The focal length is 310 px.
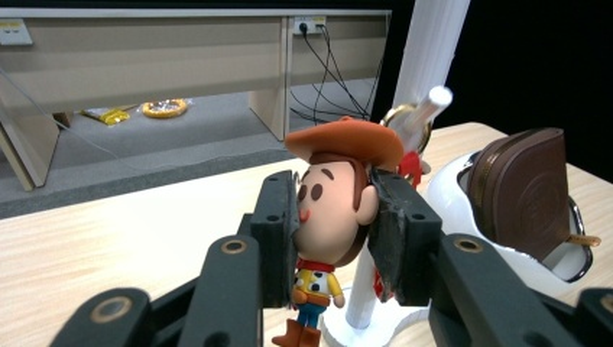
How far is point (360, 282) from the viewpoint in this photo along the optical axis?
0.219 m

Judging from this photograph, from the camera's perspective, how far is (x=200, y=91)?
4.855ft

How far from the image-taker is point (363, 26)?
1.613 meters

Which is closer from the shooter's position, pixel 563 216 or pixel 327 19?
pixel 563 216

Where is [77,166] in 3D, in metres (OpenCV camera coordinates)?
(-1.112, -0.033, 1.508)

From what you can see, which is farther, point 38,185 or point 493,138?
point 38,185

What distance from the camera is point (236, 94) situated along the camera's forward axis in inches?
95.04

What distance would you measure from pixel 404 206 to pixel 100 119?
2234 millimetres

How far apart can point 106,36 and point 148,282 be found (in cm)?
128.2

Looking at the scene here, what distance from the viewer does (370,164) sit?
0.106 meters

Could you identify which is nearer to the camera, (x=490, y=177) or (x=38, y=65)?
(x=490, y=177)

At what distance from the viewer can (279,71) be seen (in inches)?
62.64

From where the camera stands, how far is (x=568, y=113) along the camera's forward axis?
0.900m

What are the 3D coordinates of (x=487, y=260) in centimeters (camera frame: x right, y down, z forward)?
(3.8, 1.8, 6.5)

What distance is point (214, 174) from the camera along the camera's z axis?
1554 mm

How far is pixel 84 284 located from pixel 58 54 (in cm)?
128.3

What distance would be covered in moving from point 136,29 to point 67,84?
354mm

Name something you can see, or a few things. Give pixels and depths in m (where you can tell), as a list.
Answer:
- gold ring (405, 120)
- little cowboy toy (333, 210): 0.088 m
- short white peg (431, 103): 0.098 m
